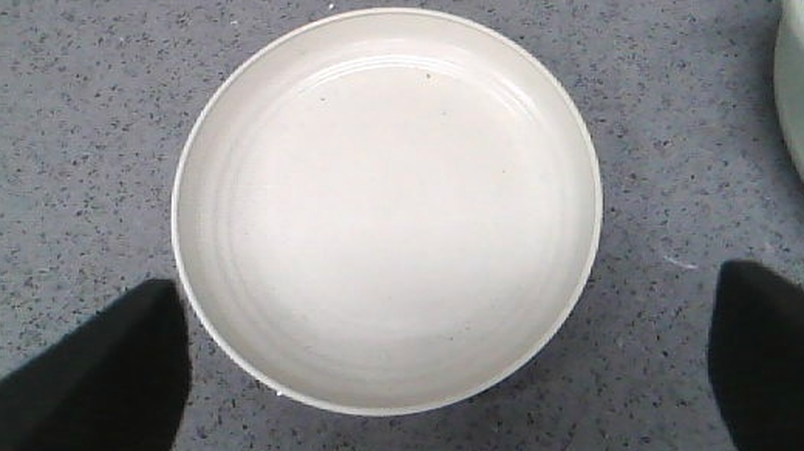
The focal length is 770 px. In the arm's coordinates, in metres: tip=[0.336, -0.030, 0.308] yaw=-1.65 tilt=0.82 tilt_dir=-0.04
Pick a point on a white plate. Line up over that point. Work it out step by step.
White plate: at (388, 198)
Going straight down, the gripper lands at: (452, 431)
Gap right in the picture ≈ -0.030 m
Gap up in the picture ≈ 0.104 m
Picture right, in the arm's axes = (cos(yaw), sin(yaw)) = (cos(-1.65), sin(-1.65)) = (-0.079, -0.997)
Picture up, in the arm's axes = (-sin(yaw), cos(yaw)) = (0.997, -0.079)
Move = gap right × picture right + gap up × picture up = -0.030 × (-0.079, -0.997) + 0.104 × (0.997, -0.079) = (0.106, 0.022) m
New position = tip + move = (0.336, -0.030) + (0.106, 0.022) = (0.442, -0.008) m
Distance to move = √(0.106² + 0.022²) = 0.108 m
Lined up to begin with (within 0.02 m)? 0.108 ≥ 0.02, so no
